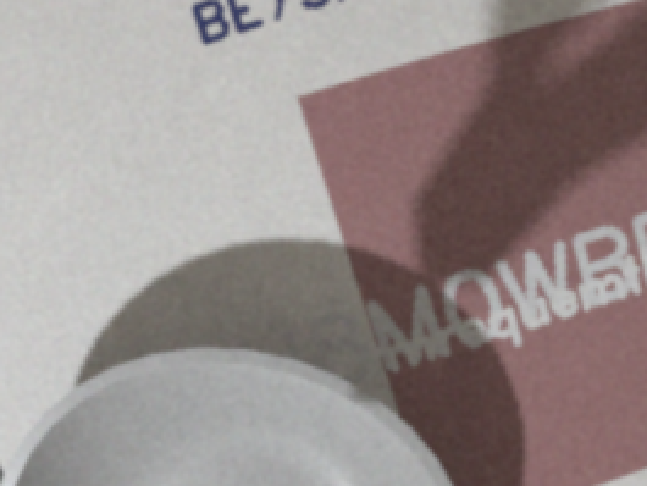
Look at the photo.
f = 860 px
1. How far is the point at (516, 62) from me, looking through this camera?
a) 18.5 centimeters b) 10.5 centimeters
a
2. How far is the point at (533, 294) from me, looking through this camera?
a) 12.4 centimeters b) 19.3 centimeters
b
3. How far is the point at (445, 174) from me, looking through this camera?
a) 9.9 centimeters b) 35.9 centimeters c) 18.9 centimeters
c
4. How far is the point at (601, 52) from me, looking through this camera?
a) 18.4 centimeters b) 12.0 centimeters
a
